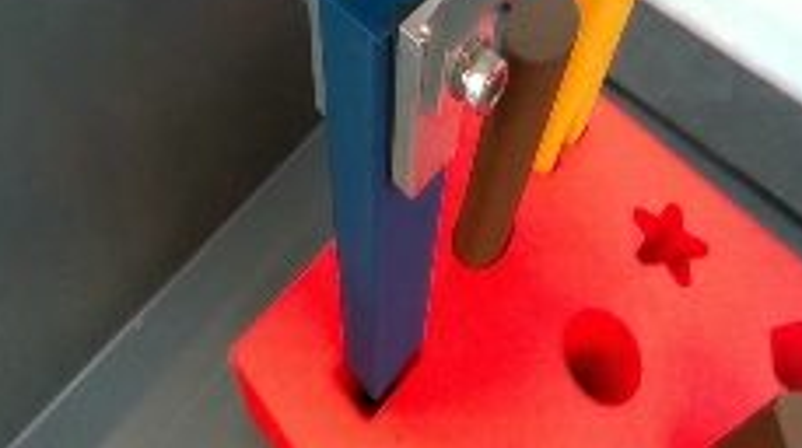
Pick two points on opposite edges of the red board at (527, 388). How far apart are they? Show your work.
Actual span ~ 24.0 cm
Edges: (243, 388), (779, 388)
Span in pixels = 779 - 243 = 536 px
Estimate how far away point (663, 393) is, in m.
0.240
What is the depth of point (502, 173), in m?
0.221
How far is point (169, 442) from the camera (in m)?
0.275
